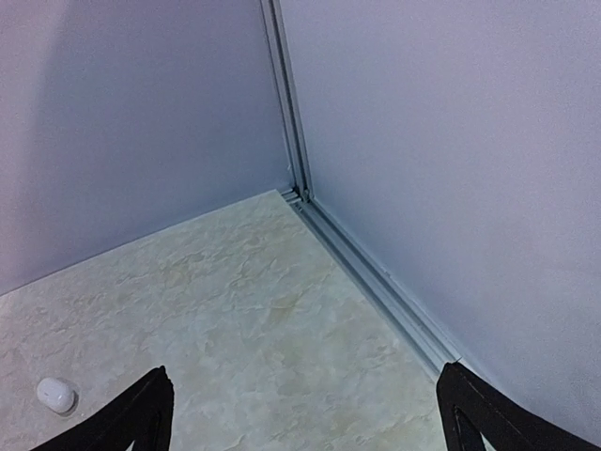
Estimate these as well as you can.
- Report the depth value at the point at (447,129). Use centimetres. Tell me briefly.
- About 23.9 cm.
- Guess how far the point at (104,91) is from the lens. Use centimetres. Tell me briefly.
- Maybe 44.8 cm.
- What is the depth value of the point at (115,151)? Use centimetres. Tell me briefly.
- The camera is 50.4 cm from the point at (115,151).
- How far apart are the point at (104,91) and the point at (296,397) in real space, point to point? Use centimetres. Tell me briefly.
- About 54.5 cm, straight-line.
- Ranking the point at (66,202) and the point at (296,397) by distance from the camera, which comes out farther? Tell me briefly.
- My answer is the point at (66,202).
